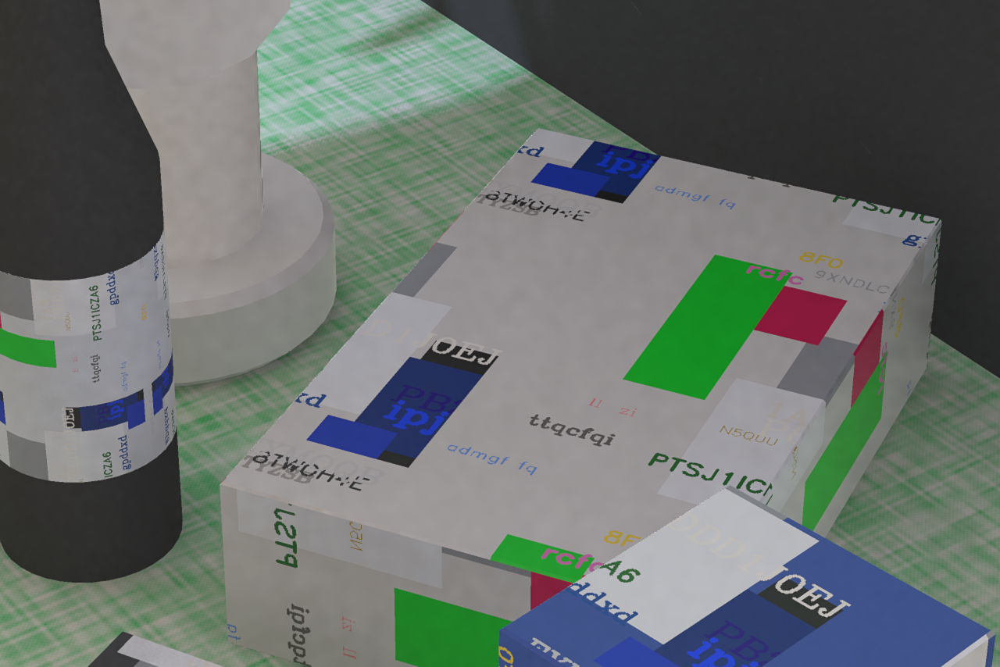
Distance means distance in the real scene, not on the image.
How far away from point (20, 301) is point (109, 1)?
0.123 metres

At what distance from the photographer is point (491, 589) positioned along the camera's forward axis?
2.952 feet

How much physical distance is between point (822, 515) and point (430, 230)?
0.783 feet

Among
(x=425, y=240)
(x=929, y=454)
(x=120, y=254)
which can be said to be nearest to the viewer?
(x=120, y=254)

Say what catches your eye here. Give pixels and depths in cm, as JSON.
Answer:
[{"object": "box", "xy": [572, 399], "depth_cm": 96.2}]

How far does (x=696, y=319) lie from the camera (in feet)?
3.283

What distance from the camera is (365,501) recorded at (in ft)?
3.006

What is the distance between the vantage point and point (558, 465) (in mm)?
932

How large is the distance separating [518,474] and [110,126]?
0.529 feet

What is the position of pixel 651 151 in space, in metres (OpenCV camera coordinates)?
(0.060, -0.073, 1.218)

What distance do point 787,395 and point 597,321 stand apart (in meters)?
0.073

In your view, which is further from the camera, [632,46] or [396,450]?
[632,46]

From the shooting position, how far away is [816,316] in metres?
1.003

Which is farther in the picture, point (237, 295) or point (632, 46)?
point (632, 46)

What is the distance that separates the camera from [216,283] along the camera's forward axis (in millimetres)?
1069

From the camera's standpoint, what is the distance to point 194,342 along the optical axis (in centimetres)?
106.4

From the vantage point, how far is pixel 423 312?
39.50 inches

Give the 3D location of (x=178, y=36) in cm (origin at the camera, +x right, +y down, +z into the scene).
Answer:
(-10.6, -9.8, 101.1)
